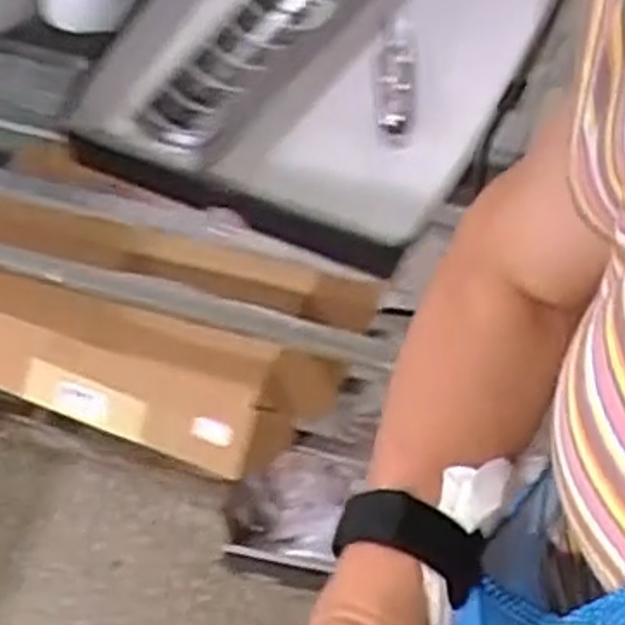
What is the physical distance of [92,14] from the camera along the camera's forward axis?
2.316ft

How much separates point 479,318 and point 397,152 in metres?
0.241

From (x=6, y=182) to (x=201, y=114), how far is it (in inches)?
15.21

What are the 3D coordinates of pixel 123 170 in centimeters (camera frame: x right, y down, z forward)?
(-11.9, -8.9, 62.4)

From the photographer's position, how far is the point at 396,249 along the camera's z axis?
1.862 ft

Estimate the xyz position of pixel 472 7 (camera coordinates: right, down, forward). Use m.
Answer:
(0.105, -0.201, 0.673)

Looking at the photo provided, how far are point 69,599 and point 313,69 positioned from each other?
2.998ft

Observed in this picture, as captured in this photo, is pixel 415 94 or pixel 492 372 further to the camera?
pixel 415 94

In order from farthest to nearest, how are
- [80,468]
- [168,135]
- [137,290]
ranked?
[80,468] > [137,290] > [168,135]

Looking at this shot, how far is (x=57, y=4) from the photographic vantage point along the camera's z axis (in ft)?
2.257

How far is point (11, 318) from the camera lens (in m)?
1.052

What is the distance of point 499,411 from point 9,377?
0.790 m

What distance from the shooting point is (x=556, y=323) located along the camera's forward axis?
403 mm

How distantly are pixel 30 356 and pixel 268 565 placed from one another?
14.25 inches

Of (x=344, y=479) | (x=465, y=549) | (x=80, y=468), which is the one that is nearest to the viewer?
(x=465, y=549)

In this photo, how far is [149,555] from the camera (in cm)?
133.4

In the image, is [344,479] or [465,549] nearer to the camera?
[465,549]

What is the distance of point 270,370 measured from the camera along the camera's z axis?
0.970 meters

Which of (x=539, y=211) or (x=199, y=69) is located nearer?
(x=539, y=211)

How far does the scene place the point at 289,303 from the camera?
1.083m

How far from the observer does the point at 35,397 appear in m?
1.077

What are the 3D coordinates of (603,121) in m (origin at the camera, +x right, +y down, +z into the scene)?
(0.089, -0.058, 0.309)

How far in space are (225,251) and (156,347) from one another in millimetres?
121
